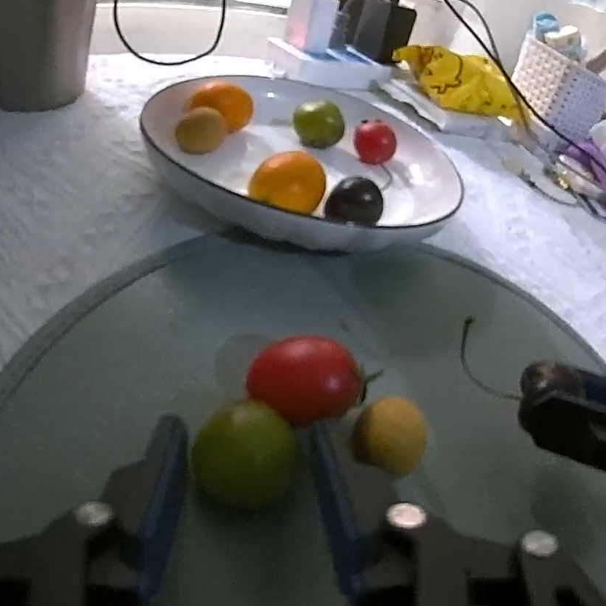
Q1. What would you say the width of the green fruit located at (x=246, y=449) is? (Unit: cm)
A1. ~2.7 cm

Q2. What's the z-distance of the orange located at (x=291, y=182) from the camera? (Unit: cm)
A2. ~18.1 cm

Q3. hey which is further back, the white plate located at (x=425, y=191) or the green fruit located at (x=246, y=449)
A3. the white plate

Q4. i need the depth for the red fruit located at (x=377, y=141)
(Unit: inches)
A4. ~9.8 in

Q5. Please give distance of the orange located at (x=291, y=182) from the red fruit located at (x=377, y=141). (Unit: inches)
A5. ~4.1 in

